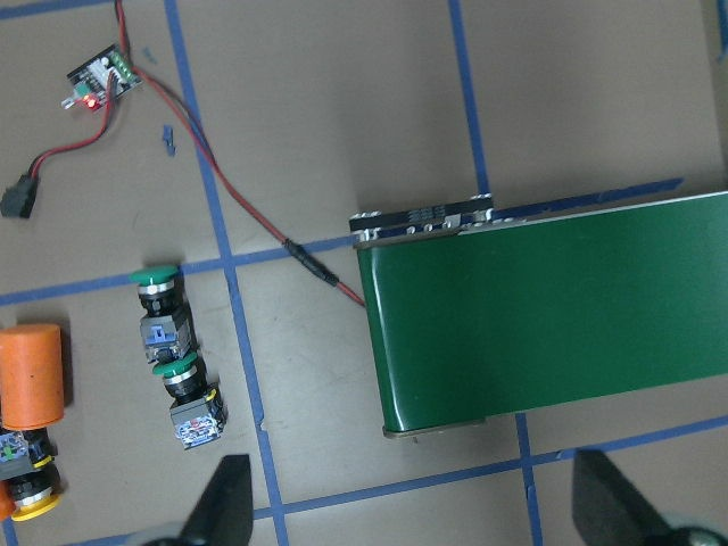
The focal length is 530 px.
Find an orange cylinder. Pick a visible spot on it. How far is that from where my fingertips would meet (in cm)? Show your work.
Where the fingertips would meet: pixel (408, 464), depth ~ 16.0 cm
Orange cylinder: pixel (31, 369), depth ~ 42.4 cm
Ahead = object depth - fingertip depth = 42.4 - 16.0 = 26.4 cm
Right of the fingertips ~ -28.3 cm
Down from the fingertips ~ 1.8 cm
Total distance = sqrt(ahead**2 + right**2 + down**2) = sqrt(26.4**2 + (-28.3)**2 + 1.8**2) = 38.7 cm
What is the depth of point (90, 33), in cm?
43.9
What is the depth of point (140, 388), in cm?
47.7
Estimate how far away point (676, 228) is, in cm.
42.3
